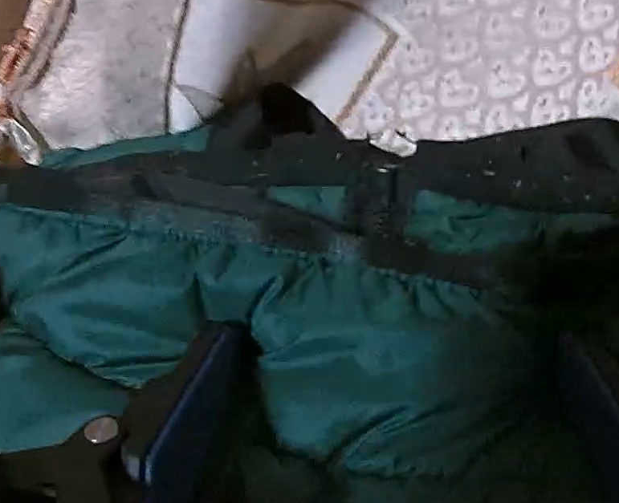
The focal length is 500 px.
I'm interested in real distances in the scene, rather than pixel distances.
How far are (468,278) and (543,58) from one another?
0.075 m

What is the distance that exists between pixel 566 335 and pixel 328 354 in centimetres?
5.3

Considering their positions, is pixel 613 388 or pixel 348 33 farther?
pixel 348 33

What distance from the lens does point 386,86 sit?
0.156 meters

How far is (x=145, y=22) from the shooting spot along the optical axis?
151 mm

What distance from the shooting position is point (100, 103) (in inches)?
7.57

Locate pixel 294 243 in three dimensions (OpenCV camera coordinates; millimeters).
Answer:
(-4, -2, 117)

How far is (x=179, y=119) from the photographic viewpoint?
0.557ft

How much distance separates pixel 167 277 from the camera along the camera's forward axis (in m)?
0.128

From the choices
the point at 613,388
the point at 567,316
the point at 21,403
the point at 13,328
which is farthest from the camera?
the point at 13,328

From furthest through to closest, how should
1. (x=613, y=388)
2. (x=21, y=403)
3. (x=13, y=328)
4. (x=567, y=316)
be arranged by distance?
(x=13, y=328), (x=21, y=403), (x=567, y=316), (x=613, y=388)

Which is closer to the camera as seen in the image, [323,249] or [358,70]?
[323,249]

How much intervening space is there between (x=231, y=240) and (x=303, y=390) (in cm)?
4.0

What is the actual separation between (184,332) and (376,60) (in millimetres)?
105

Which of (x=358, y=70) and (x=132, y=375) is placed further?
(x=358, y=70)

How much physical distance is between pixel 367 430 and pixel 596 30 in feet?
0.413

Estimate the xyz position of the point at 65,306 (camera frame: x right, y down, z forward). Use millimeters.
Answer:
(-74, 18, 136)

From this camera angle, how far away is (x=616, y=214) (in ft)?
0.298

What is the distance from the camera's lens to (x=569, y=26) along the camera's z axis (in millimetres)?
120

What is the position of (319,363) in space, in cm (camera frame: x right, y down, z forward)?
(0.2, 2.6, 11.2)

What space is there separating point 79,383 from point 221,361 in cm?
5.4

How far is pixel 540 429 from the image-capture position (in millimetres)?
96

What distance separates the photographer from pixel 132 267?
13.1 cm
